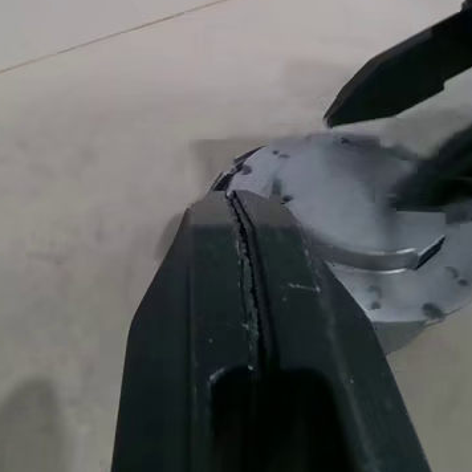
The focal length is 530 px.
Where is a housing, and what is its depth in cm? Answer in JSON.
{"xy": [409, 298], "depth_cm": 15.9}
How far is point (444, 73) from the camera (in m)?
0.210
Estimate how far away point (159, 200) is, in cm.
24.4
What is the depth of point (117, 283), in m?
0.209
